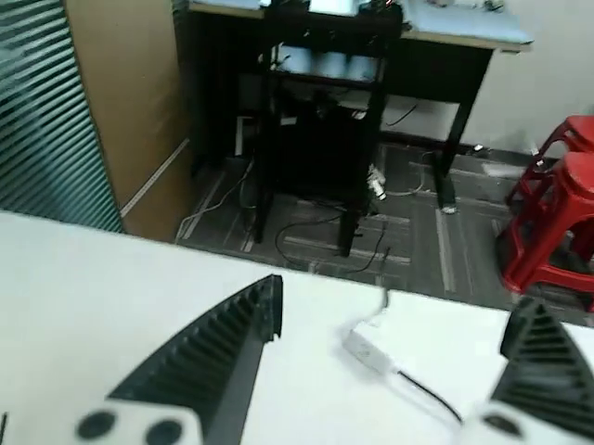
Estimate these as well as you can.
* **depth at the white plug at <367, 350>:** 15.6 in
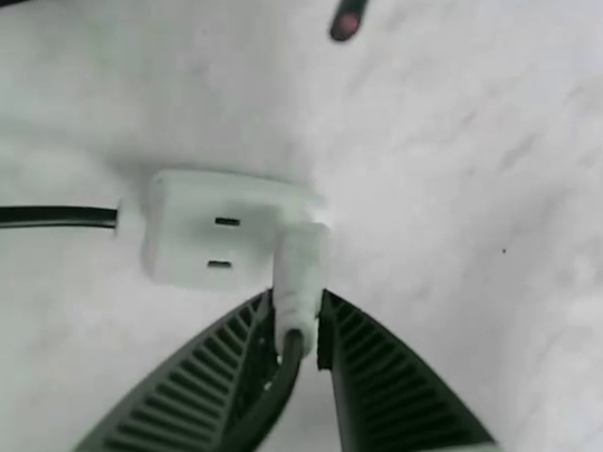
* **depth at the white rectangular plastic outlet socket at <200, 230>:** 6.2 in
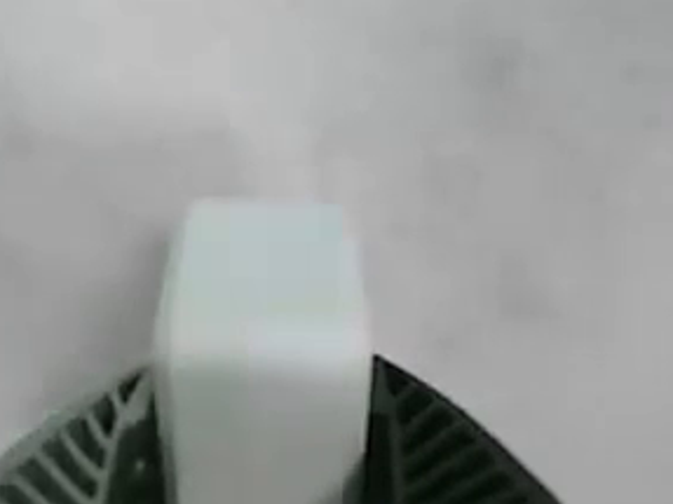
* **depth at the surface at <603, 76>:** 5.5 in
